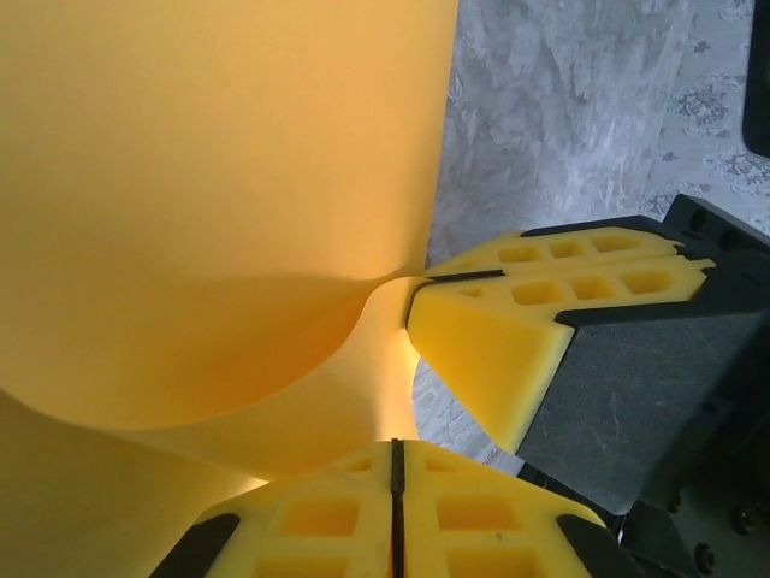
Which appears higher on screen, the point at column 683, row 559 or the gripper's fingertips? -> the gripper's fingertips
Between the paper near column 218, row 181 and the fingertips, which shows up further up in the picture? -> the paper near column 218, row 181
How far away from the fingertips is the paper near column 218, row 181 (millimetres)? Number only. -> 63
